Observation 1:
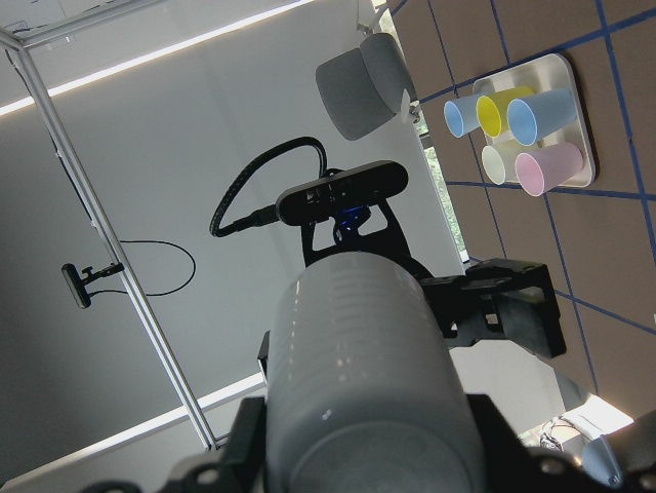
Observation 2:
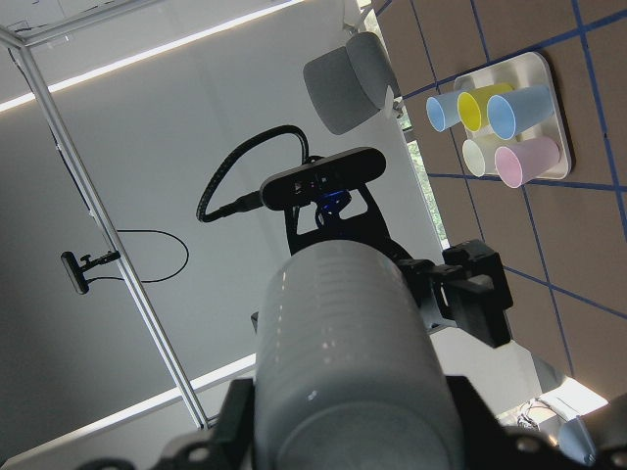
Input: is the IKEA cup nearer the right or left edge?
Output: right
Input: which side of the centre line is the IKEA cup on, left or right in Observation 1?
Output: right
